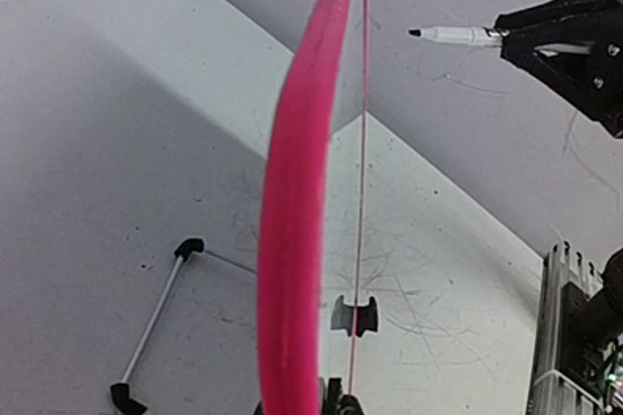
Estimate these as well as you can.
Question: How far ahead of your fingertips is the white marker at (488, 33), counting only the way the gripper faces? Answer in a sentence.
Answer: The axial distance from the jaws to the white marker at (488, 33) is 8.2 inches.

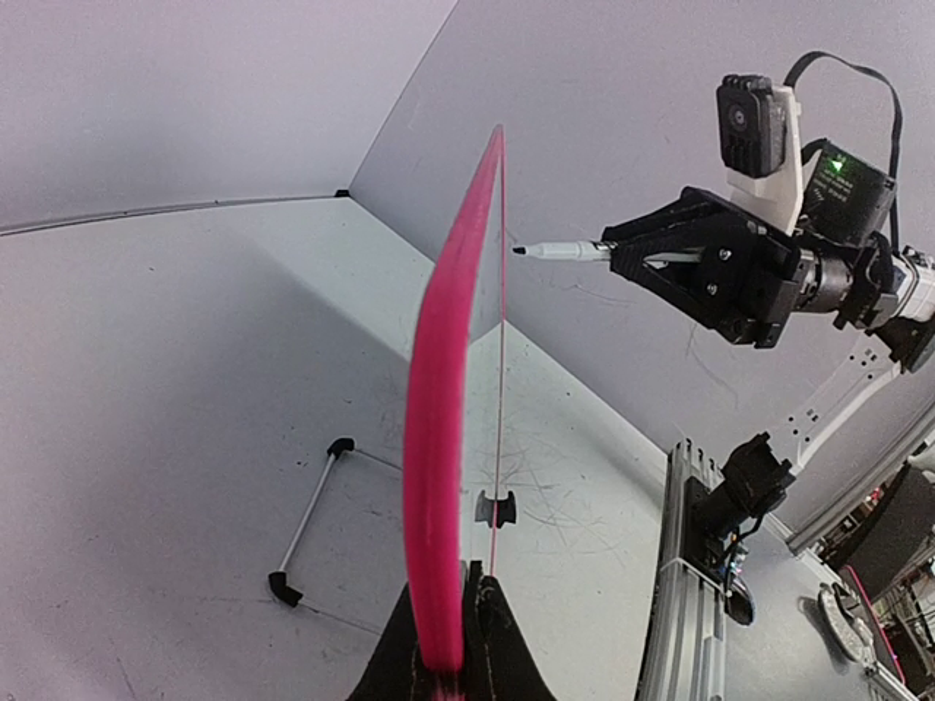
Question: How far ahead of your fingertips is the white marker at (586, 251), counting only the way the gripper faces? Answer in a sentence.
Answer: The axial distance from the jaws to the white marker at (586, 251) is 7.0 inches.

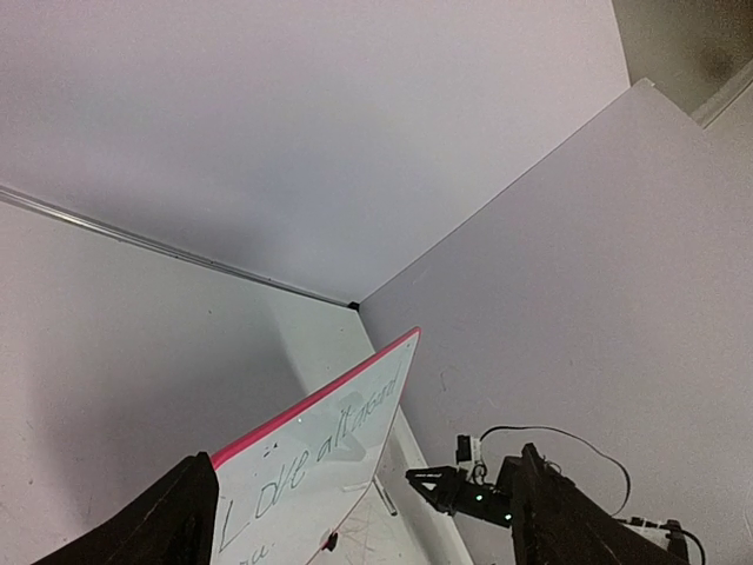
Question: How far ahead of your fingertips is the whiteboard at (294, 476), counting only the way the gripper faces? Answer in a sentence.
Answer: The axial distance from the jaws to the whiteboard at (294, 476) is 5.2 inches.

